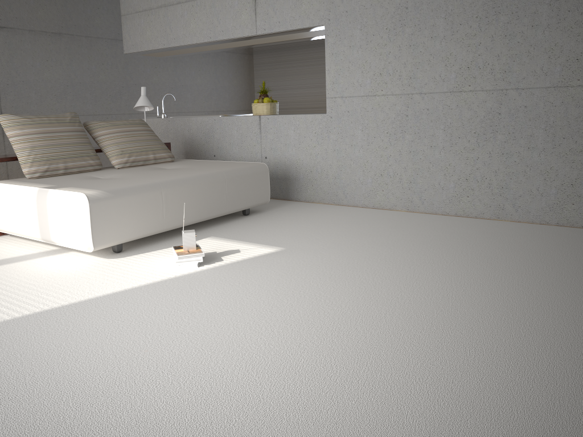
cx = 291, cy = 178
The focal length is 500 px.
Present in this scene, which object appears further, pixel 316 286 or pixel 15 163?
pixel 15 163

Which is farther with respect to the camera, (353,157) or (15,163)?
(15,163)

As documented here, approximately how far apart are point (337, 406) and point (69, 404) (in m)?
1.00

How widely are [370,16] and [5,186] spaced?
375 centimetres

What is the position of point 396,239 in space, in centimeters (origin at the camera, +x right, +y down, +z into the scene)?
(85, 50, 407)

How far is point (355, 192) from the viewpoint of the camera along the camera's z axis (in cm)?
547

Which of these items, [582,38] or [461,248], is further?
[582,38]

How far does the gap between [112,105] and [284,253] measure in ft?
18.6

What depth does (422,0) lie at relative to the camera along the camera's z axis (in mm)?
4786

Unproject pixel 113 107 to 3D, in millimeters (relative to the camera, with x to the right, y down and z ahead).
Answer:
(-2951, -1174, 8320)

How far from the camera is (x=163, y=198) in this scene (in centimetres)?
416

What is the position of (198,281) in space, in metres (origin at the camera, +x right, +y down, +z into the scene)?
(-0.60, 0.66, 3.22)

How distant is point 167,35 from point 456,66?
3972 mm

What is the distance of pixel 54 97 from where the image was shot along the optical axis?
295 inches

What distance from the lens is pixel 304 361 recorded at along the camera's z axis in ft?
7.06

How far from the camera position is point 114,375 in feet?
6.83

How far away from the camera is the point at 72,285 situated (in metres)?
3.22

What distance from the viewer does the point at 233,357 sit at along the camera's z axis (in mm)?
2204

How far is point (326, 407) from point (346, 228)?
2745 millimetres

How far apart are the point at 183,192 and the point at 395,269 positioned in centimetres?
198

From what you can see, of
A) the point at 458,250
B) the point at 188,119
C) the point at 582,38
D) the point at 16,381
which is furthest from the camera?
the point at 188,119

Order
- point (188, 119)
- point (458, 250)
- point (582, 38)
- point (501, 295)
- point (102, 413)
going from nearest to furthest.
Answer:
1. point (102, 413)
2. point (501, 295)
3. point (458, 250)
4. point (582, 38)
5. point (188, 119)

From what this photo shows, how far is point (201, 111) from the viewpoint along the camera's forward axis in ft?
32.7
